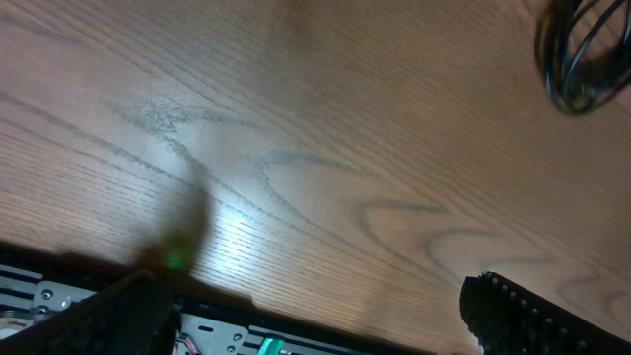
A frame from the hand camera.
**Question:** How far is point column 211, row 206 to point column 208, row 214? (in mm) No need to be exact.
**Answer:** 9 mm

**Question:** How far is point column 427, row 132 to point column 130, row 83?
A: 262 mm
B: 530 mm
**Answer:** A

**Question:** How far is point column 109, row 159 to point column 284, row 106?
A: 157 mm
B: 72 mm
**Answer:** A

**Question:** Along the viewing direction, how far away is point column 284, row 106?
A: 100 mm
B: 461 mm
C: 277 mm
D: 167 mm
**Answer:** C

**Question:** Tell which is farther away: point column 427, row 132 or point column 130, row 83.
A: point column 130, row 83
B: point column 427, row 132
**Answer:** B

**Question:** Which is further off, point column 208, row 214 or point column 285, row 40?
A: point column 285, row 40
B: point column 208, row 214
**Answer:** B

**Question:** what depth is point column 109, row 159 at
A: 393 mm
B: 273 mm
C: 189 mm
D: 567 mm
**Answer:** B

